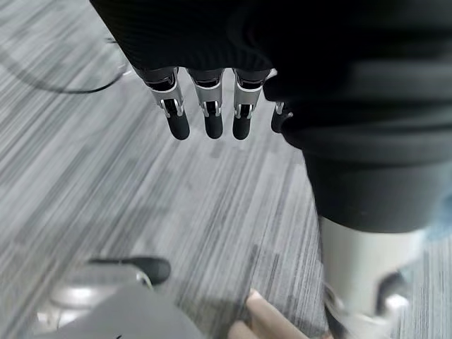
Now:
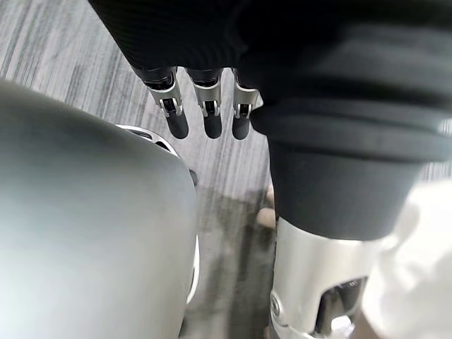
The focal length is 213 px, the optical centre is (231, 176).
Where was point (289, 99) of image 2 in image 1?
on the gripper
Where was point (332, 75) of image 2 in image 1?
on the gripper
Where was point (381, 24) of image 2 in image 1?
on the gripper
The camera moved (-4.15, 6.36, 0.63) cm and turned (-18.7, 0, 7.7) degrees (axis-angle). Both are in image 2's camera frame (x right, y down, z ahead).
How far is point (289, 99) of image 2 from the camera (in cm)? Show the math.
Same point in image 1: it moves with the camera, so can't triangulate
Depth by eye ≈ 6.4 cm
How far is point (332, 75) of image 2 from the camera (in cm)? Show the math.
Same point in image 1: it moves with the camera, so can't triangulate
Depth by eye ≈ 5.5 cm
